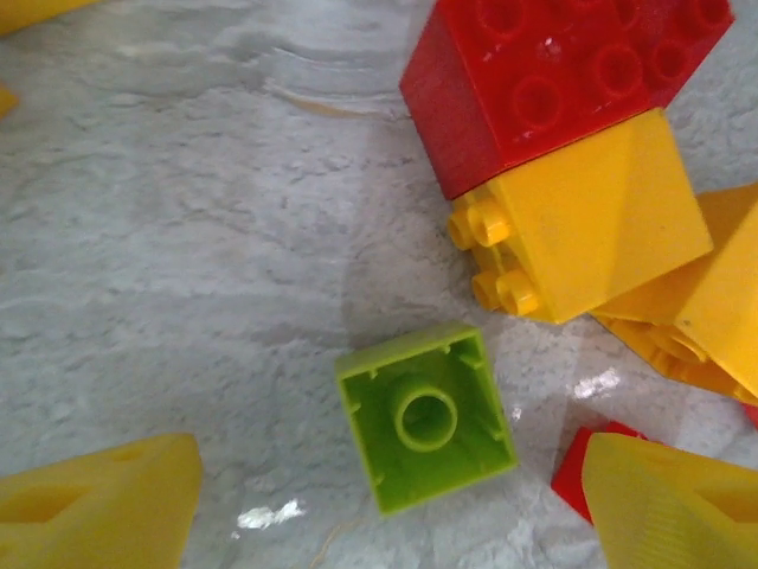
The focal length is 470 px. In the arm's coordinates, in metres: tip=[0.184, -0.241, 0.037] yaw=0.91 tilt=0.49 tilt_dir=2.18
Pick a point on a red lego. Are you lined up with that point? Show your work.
Red lego: pixel (557, 83)
Where the gripper would land: (384, 445)
Error right in the picture ≈ 0.027 m
Error up in the picture ≈ 0.071 m
Picture right, in the arm's axes = (cos(yaw), sin(yaw)) = (cos(0.91), sin(0.91)) = (0.614, 0.790)
Picture up, in the arm's axes = (-sin(yaw), cos(yaw)) = (-0.790, 0.614)
Move = error right × picture right + error up × picture up = 0.027 × (0.614, 0.790) + 0.071 × (-0.790, 0.614) = (-0.040, 0.065) m
Goal = tip + move = (0.184, -0.241) + (-0.040, 0.065) = (0.144, -0.176) m
Distance to move = √((-0.040)² + 0.065²) = 0.076 m
Lined up (within 0.02 m)? 0.076 ≥ 0.02, so no
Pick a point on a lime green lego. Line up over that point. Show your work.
Lime green lego: pixel (426, 415)
Where the gripper would land: (384, 445)
Error right in the picture ≈ 0.010 m
Error up in the picture ≈ 0.005 m
Picture right, in the arm's axes = (cos(yaw), sin(yaw)) = (cos(0.91), sin(0.91)) = (0.614, 0.790)
Picture up, in the arm's axes = (-sin(yaw), cos(yaw)) = (-0.790, 0.614)
Move = error right × picture right + error up × picture up = 0.010 × (0.614, 0.790) + 0.005 × (-0.790, 0.614) = (0.002, 0.011) m
Goal = tip + move = (0.184, -0.241) + (0.002, 0.011) = (0.186, -0.230) m
Distance to move = √(0.002² + 0.011²) = 0.011 m
Lined up to begin with (within 0.02 m)? 0.011 < 0.02, so yes
